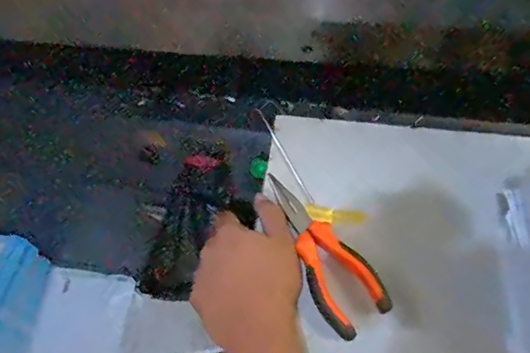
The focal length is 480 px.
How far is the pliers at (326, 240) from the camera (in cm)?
43.3
